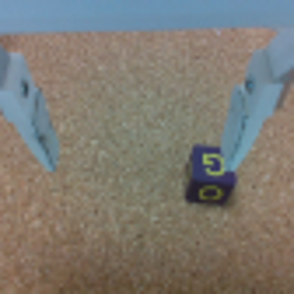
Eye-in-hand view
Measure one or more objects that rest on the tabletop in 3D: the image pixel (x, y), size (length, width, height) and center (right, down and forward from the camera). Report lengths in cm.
purple letter cube: [208, 180]; [3.7, 3.7, 3.5]; [5.0, 2.4, 30.6] cm

